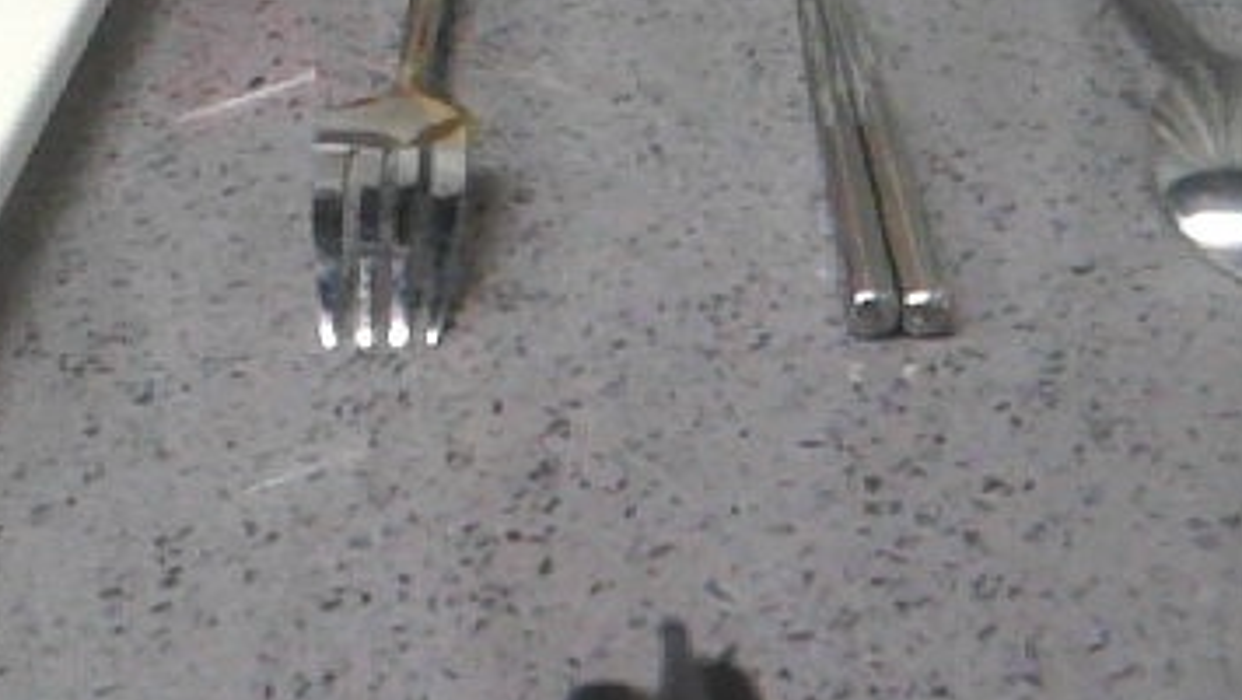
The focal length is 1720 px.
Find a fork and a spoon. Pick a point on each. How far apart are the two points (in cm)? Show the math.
Fork: pixel (407, 134), depth ≈ 26.5 cm
Spoon: pixel (1208, 64), depth ≈ 30.4 cm
Difference across the image ≈ 13.7 cm
Depth difference = 30.4 - 26.5 = 3.9 cm
Total distance = √(difference across the image² + depth difference²) = √(13.7² + 3.9²) = 14.2 cm
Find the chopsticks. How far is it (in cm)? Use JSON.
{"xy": [858, 117], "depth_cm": 28.5}
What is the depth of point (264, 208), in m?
0.272
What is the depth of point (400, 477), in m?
0.217
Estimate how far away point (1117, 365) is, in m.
0.235
